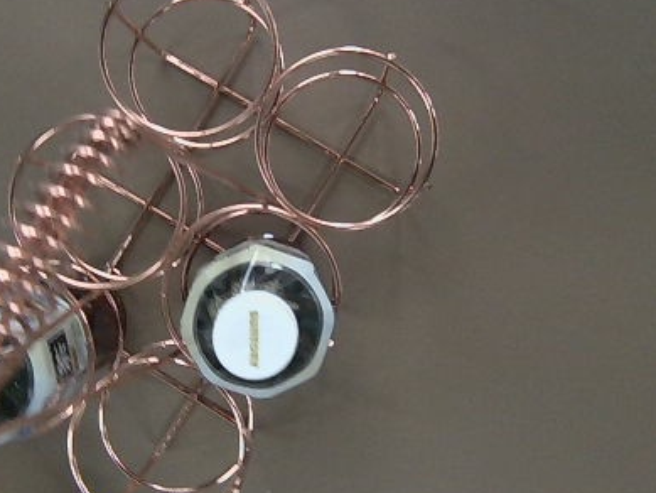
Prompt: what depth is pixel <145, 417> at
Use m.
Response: 0.504 metres

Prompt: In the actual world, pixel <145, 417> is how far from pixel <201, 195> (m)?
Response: 0.149 metres

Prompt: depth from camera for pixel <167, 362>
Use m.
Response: 0.503 metres

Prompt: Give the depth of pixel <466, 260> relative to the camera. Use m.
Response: 0.501 metres

